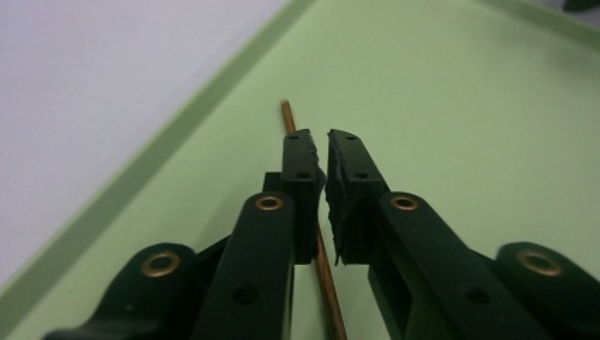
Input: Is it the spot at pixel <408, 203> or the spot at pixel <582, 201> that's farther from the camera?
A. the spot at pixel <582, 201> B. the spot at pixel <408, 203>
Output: A
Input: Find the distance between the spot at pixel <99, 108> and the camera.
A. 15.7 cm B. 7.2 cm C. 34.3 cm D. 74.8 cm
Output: A
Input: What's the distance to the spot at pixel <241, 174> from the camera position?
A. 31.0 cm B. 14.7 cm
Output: B
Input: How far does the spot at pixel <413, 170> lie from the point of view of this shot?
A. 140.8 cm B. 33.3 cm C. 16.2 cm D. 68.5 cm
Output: C
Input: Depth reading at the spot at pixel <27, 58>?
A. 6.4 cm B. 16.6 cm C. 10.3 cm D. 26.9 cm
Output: B
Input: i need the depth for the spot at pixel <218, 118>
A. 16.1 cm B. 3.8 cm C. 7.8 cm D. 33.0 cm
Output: A
